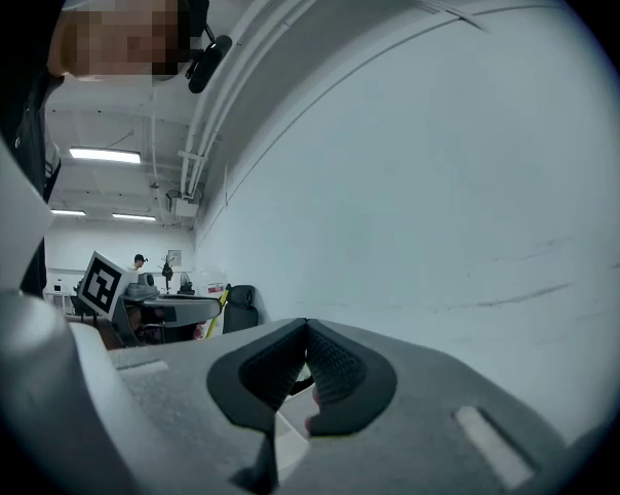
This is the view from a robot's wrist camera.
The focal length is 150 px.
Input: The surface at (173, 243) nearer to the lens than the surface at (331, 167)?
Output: No.
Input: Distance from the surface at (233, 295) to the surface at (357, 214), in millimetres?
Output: 1082
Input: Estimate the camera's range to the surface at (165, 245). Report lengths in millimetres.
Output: 3621
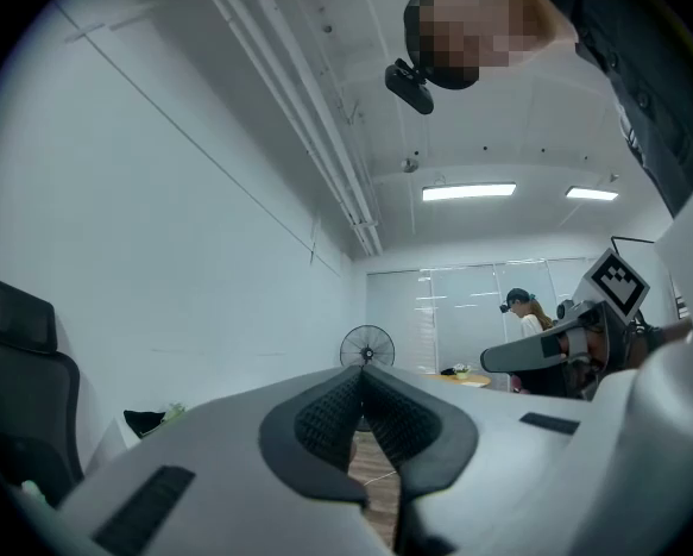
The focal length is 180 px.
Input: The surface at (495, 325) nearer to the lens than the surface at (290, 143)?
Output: No.
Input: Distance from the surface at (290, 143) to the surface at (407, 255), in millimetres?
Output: 2128
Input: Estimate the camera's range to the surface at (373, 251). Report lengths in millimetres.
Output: 2804
